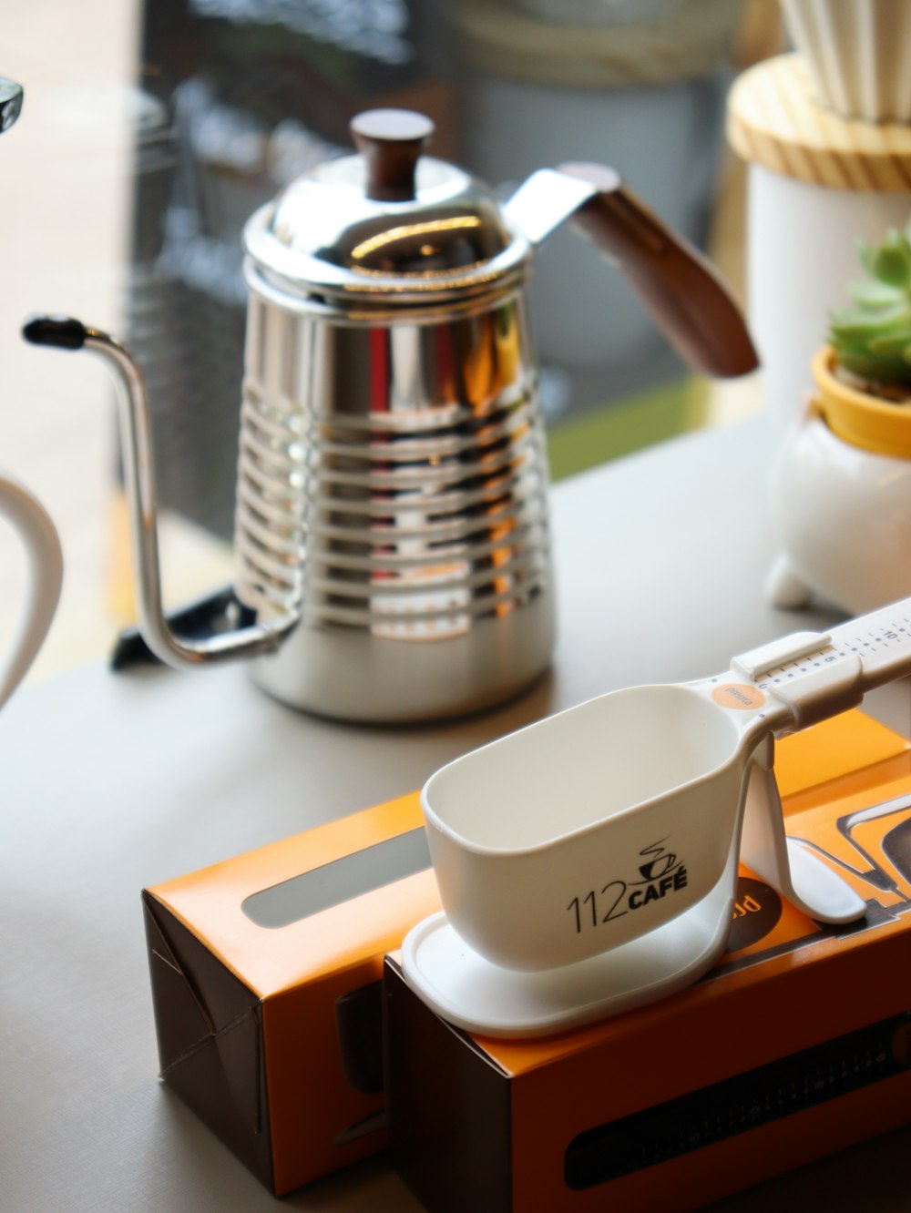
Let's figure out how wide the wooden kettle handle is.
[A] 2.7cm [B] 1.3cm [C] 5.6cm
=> A
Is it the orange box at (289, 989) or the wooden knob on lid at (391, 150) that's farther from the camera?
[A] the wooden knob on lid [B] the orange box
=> A
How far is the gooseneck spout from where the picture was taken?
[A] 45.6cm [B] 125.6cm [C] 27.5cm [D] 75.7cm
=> D
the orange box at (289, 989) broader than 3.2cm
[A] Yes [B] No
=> A
